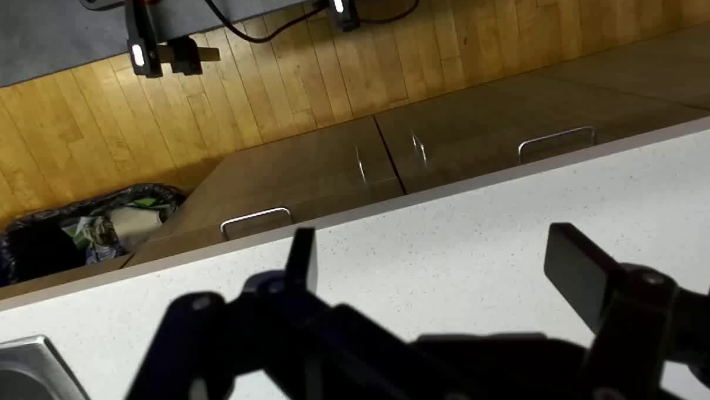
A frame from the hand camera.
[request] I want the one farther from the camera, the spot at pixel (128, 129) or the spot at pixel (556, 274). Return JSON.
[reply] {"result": "spot at pixel (128, 129)"}
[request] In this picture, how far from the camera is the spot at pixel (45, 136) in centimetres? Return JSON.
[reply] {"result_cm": 130.6}
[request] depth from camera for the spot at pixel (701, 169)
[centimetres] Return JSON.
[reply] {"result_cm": 47.1}
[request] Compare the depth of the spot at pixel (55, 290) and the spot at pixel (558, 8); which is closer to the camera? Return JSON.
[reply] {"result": "spot at pixel (55, 290)"}
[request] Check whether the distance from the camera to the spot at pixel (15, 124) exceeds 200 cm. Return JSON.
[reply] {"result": false}
